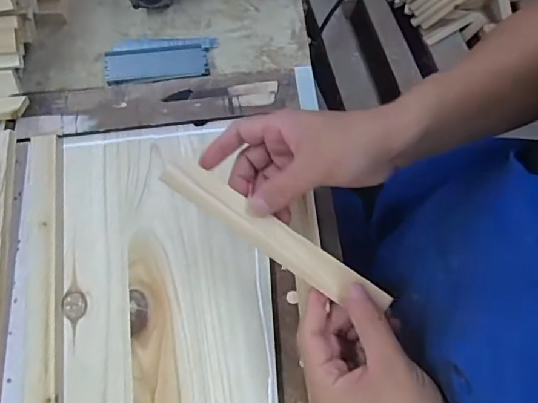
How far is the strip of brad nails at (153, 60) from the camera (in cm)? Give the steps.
Edge pixels: (103, 64), (211, 57)
Real size ≈ 12.7 cm
Size in pixels = √((211 − 103)² + (64 − 57)²) = 108 px
Focal length ≈ 460 px
Depth = focal length × real size ÷ size in pixels = 460 × 12.7 ÷ 108 = 54.1 cm
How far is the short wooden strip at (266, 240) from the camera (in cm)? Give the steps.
Edge pixels: (170, 162), (381, 309)
Real size ≈ 20.3 cm
Size in pixels = √((381 − 170)² + (309 − 162)²) = 257 px
Depth = focal length × real size ÷ size in pixels = 460 × 20.3 ÷ 257 = 36.3 cm
